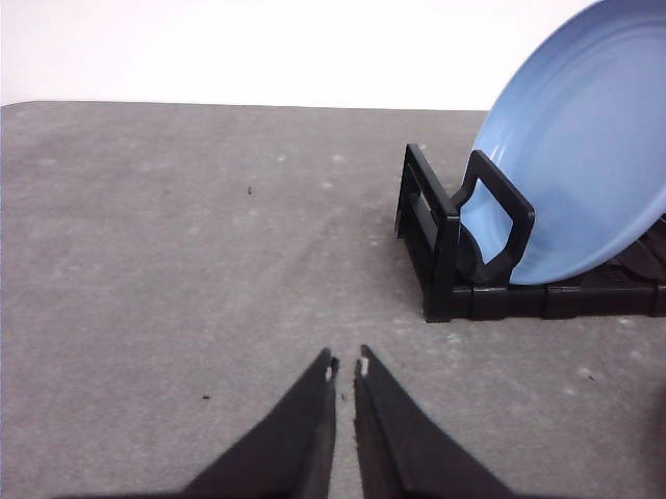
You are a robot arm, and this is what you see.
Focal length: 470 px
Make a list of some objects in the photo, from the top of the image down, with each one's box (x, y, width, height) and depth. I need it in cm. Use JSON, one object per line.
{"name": "blue plate", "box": [461, 0, 205, 284], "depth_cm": 32.9}
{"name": "black dish rack", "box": [395, 143, 271, 179], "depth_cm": 31.4}

